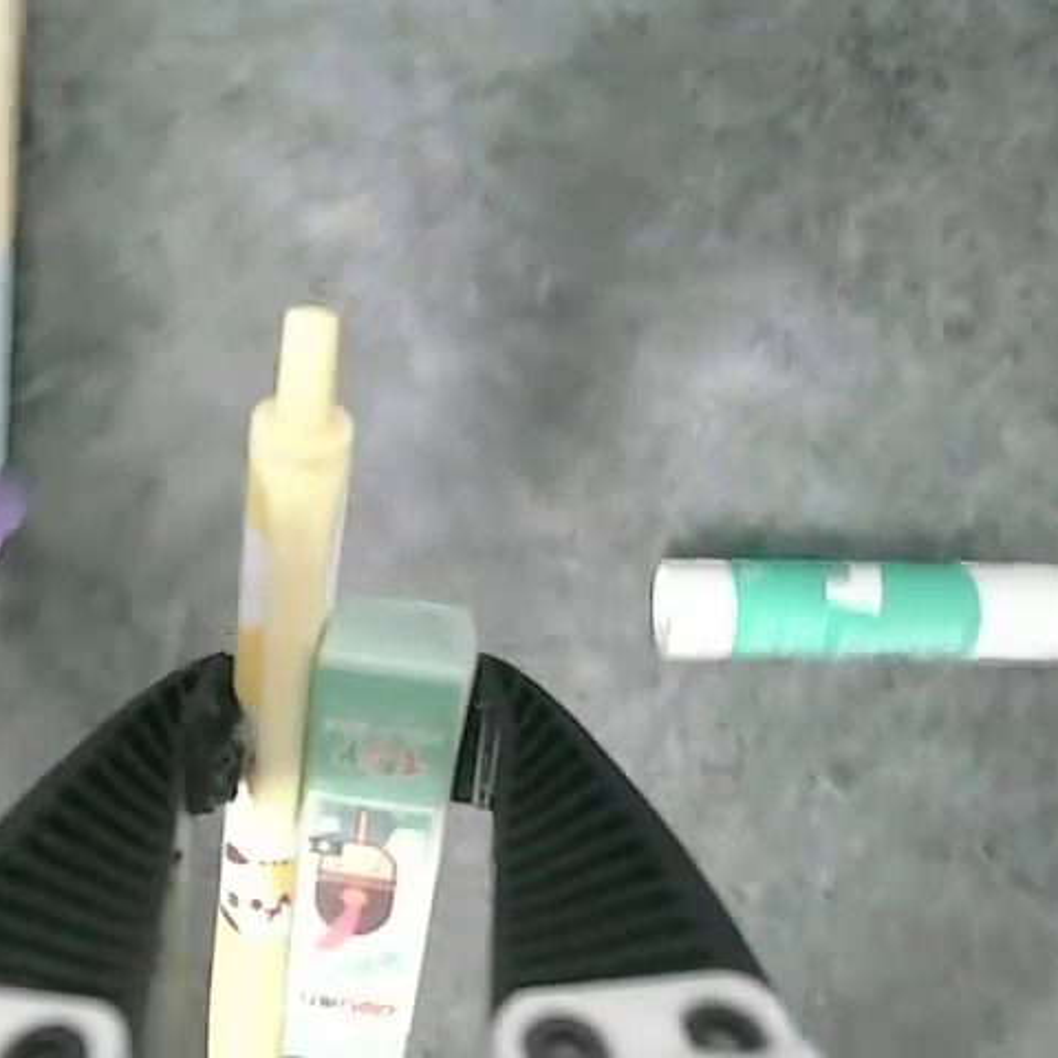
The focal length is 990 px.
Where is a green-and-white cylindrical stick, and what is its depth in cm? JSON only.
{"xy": [865, 611], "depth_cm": 19.7}
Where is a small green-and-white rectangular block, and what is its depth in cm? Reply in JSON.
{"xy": [380, 752], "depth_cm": 12.5}
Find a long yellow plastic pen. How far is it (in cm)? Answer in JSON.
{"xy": [296, 488], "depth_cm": 11.4}
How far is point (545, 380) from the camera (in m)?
0.20
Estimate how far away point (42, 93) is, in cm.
18.9
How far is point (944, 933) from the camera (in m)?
0.24
